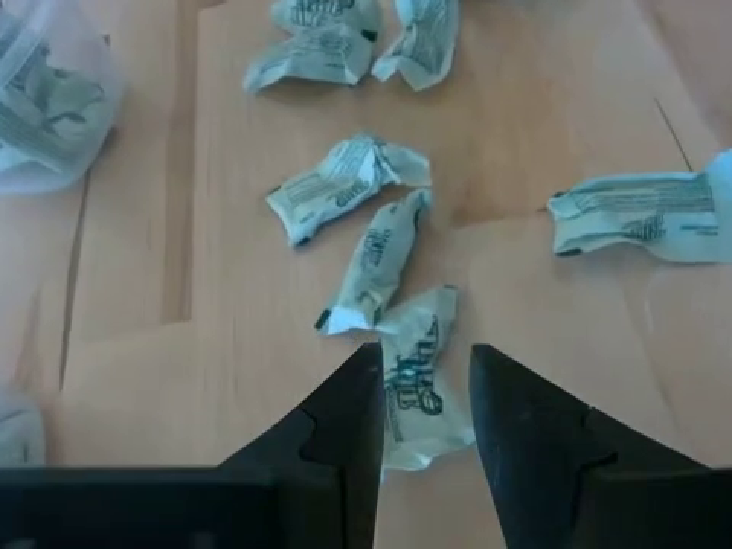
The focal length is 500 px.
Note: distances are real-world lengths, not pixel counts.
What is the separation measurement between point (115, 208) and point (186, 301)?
0.163 feet

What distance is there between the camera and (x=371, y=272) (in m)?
0.139

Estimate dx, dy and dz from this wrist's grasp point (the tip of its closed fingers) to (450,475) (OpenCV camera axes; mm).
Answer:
(7, 29, 12)

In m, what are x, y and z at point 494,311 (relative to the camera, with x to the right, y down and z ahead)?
(0.036, 0.010, 0.137)

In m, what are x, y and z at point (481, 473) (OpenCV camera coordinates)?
(0.028, 0.049, 0.120)

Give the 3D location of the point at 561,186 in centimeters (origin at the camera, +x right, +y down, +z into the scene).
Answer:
(6.0, -2.7, 14.9)

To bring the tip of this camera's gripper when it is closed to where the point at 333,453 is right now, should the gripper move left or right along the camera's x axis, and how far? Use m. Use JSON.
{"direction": "left", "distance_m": 0.018}

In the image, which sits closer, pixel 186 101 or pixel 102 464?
pixel 102 464

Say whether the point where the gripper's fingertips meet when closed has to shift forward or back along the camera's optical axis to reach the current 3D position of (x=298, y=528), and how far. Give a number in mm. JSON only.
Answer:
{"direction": "back", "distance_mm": 69}

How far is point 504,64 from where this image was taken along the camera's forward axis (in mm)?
173

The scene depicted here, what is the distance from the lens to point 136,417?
141 millimetres

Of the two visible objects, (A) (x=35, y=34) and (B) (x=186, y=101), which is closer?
(A) (x=35, y=34)

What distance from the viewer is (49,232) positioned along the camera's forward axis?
0.592 ft

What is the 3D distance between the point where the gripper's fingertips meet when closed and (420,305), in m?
0.032

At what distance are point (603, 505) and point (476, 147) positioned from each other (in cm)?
12.7

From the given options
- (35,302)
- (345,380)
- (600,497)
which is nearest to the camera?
(600,497)

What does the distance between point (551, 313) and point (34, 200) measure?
190mm

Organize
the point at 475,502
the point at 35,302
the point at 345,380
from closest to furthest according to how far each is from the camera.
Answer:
the point at 345,380
the point at 475,502
the point at 35,302

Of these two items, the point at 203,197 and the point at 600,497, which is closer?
the point at 600,497

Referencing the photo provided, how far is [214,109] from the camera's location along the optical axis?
189mm

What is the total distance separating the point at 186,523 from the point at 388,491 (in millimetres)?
94

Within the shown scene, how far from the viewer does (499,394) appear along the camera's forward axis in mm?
84

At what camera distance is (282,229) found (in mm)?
160

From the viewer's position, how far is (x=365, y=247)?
0.141 m

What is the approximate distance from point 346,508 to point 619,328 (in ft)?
0.322

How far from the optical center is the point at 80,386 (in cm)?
14.8

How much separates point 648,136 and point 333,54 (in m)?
0.110
